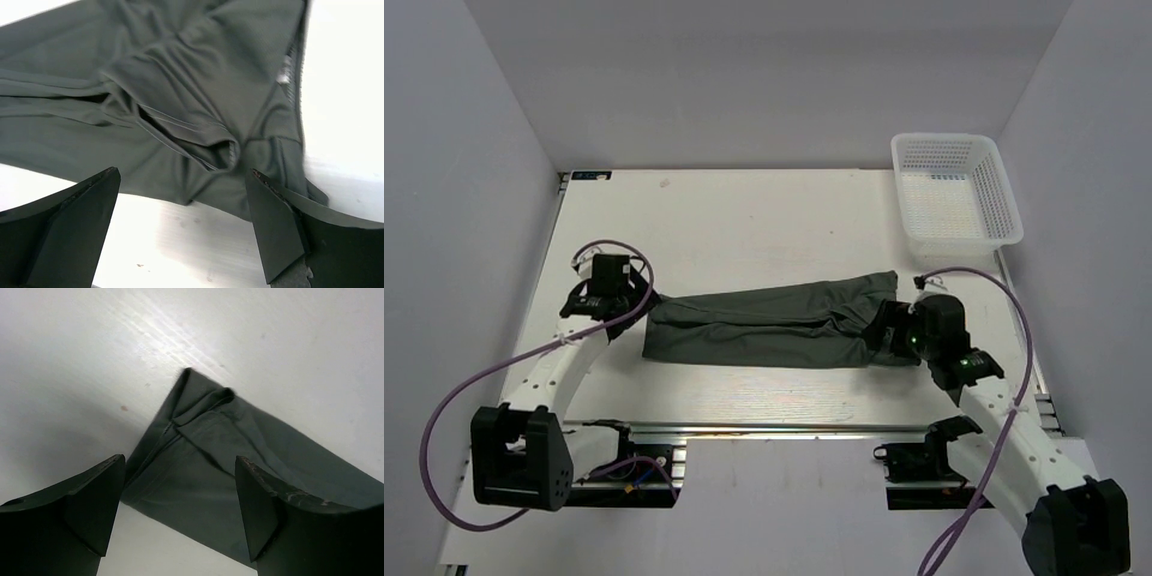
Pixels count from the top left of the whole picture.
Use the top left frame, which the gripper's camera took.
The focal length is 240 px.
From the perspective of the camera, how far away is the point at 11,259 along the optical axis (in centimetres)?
6.2

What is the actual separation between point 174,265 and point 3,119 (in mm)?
290

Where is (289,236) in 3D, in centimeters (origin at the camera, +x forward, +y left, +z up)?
(8.5, -3.6, -3.2)

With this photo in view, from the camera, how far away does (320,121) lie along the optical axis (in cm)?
17.7

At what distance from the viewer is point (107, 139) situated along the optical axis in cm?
24.1

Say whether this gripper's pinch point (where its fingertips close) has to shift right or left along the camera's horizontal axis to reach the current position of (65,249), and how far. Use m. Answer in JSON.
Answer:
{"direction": "left", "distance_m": 0.041}

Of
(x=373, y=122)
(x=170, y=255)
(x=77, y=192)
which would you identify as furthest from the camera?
(x=170, y=255)

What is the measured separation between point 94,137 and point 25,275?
19.1 cm

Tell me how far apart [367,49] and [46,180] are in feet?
1.14

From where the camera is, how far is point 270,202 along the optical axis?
0.348 feet

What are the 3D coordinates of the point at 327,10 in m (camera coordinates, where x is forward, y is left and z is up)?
(0.171, -0.100, 0.101)

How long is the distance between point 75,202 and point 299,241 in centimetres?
8.5

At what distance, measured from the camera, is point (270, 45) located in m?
0.18

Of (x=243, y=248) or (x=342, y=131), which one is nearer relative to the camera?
(x=342, y=131)

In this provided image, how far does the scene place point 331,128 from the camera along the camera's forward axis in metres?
0.17

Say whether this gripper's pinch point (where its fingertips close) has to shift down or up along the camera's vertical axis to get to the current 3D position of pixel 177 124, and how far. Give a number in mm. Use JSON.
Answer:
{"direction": "up", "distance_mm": 35}

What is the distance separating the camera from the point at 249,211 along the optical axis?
0.19 m

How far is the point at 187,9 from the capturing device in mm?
210

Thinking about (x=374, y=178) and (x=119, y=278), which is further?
(x=119, y=278)

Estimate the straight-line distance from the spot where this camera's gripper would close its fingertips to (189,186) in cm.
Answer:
6.1

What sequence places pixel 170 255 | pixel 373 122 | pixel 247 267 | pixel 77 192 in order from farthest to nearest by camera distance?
pixel 170 255
pixel 247 267
pixel 373 122
pixel 77 192

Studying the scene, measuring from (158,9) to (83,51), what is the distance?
0.311 ft

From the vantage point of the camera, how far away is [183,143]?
20.3cm

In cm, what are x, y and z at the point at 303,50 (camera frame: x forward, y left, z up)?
(17.8, -8.5, 7.4)

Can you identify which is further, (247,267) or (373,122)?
(247,267)

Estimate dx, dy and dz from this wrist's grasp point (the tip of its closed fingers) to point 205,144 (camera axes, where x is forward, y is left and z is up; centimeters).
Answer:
(4.1, -1.7, 1.9)

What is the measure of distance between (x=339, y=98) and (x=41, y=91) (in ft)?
0.98
